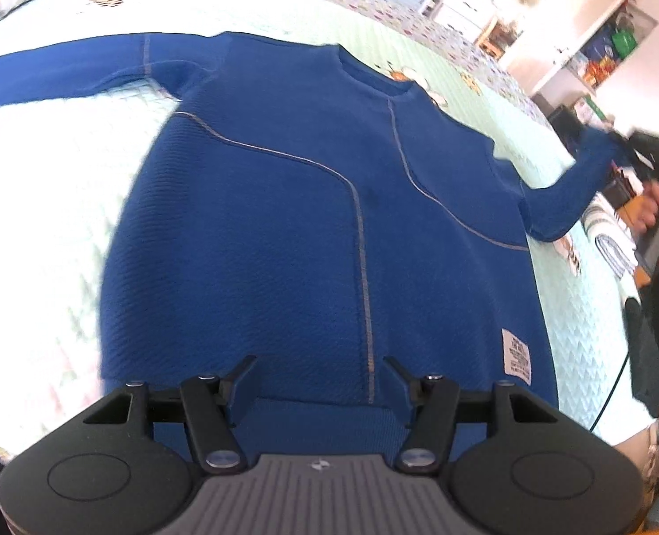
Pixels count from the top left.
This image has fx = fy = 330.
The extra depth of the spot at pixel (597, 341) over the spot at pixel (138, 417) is 0.313 metres.
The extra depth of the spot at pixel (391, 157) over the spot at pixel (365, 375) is 0.133 metres.
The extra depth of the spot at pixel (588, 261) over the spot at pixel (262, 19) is 0.086 metres.
